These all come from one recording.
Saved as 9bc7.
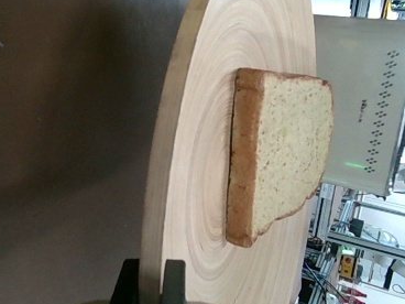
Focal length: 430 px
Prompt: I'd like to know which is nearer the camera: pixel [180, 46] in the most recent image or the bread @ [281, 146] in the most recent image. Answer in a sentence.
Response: Pixel [180, 46] in the most recent image is nearer.

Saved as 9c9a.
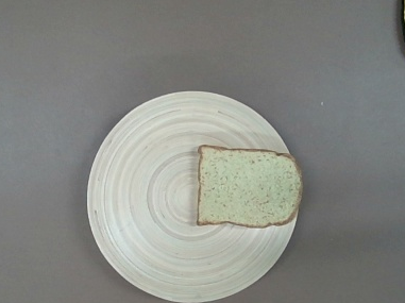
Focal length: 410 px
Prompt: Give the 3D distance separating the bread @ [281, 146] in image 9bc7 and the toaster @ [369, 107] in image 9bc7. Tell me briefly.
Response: Looks like 37cm.

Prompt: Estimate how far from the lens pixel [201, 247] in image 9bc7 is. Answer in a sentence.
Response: It's about 23cm away.

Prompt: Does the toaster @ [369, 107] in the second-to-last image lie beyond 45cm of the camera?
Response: Yes.

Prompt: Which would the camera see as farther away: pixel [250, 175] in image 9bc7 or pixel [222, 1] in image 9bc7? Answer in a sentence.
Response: Pixel [250, 175] in image 9bc7 is more distant.

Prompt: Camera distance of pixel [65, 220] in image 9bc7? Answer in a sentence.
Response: It's about 24cm away.

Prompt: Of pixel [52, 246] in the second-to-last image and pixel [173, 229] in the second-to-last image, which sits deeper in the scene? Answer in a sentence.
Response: Pixel [52, 246] in the second-to-last image lies farther out.

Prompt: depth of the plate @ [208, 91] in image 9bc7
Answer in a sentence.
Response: The camera is 22cm from the plate @ [208, 91] in image 9bc7.

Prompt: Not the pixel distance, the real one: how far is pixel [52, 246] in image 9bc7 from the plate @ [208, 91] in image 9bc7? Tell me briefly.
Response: Estimated: 12cm.

